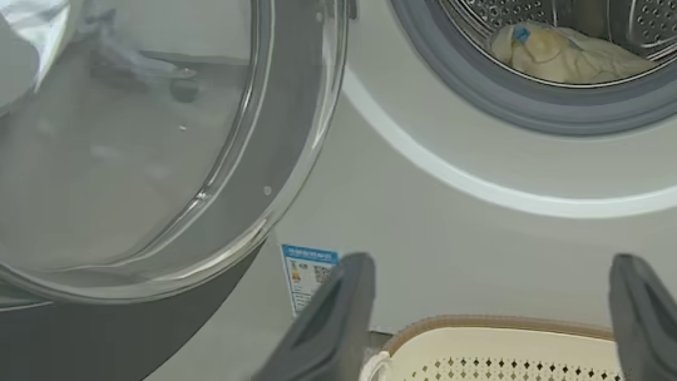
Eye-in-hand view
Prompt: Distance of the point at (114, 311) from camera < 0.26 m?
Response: no

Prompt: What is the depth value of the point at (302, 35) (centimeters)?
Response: roughly 41.0 cm

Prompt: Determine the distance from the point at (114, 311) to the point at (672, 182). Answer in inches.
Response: roughly 17.4 in

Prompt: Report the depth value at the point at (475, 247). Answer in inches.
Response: roughly 24.0 in

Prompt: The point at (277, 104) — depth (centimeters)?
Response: roughly 41.9 cm

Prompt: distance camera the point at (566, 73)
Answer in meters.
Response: roughly 0.613 m

